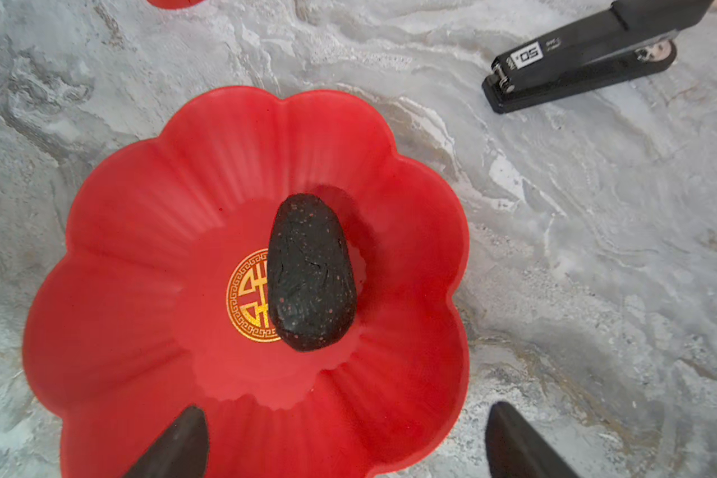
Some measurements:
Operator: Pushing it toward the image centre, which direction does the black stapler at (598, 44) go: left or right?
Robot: Left
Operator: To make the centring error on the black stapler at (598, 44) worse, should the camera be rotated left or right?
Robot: Left
